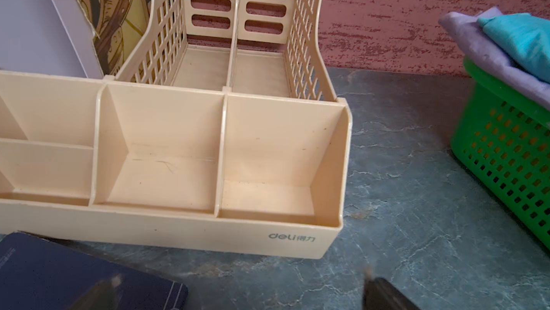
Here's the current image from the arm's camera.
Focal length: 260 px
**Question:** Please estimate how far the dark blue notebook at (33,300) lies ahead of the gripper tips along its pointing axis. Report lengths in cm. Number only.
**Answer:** 3.5

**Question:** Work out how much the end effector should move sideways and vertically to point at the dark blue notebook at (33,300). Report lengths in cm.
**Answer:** 12.2 left, 5.7 down

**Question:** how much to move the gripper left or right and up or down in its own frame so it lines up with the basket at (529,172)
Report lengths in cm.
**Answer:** 24.3 right, 2.9 down

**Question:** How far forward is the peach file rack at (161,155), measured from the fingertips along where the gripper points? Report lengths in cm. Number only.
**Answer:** 12.2

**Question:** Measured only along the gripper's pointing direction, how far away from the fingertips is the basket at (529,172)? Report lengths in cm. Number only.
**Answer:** 12.1

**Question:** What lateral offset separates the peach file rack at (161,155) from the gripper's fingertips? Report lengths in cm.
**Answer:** 6.4 left

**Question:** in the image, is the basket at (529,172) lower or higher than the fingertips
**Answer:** higher

